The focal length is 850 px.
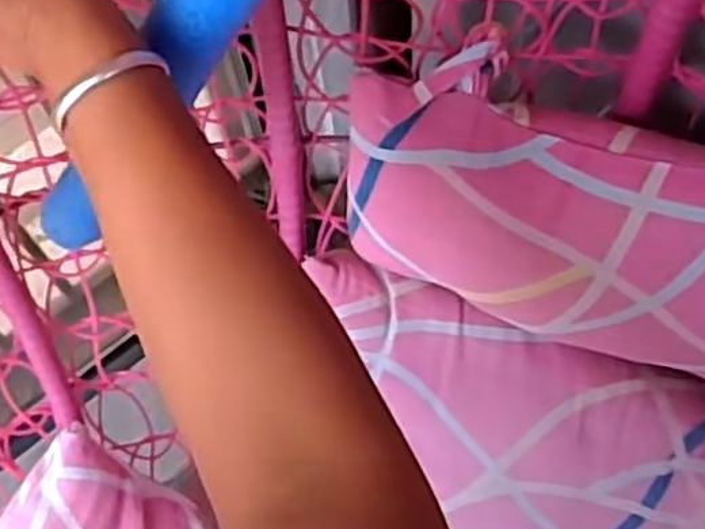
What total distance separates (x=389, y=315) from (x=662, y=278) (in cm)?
21.7

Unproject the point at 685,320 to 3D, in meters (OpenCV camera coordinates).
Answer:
(0.197, 0.033, 0.502)

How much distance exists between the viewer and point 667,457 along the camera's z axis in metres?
0.60

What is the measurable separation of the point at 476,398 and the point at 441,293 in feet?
0.27

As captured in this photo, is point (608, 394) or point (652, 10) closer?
point (652, 10)

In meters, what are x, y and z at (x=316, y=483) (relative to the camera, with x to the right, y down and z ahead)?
(-0.012, 0.073, 0.285)

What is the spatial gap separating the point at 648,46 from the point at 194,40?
24.6cm

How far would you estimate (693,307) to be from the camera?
0.49m

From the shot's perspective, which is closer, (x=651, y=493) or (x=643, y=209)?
(x=643, y=209)

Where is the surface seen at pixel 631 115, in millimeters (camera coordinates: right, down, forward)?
(163, -87, 494)

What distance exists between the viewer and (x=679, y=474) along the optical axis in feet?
1.95

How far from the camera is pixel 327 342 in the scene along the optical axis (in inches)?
12.46

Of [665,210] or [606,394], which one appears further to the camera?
[606,394]

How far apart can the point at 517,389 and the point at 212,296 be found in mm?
379

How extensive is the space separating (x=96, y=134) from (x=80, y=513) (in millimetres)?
450

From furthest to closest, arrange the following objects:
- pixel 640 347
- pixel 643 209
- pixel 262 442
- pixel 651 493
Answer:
pixel 651 493
pixel 640 347
pixel 643 209
pixel 262 442

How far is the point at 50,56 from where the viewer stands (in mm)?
325

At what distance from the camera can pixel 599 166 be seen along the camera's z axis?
0.48m

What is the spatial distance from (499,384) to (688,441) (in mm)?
135

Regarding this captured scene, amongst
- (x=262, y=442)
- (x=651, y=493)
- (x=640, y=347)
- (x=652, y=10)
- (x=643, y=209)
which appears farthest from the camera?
(x=651, y=493)

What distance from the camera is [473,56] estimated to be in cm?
46.6

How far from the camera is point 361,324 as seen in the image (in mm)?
646

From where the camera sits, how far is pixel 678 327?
50.9 cm
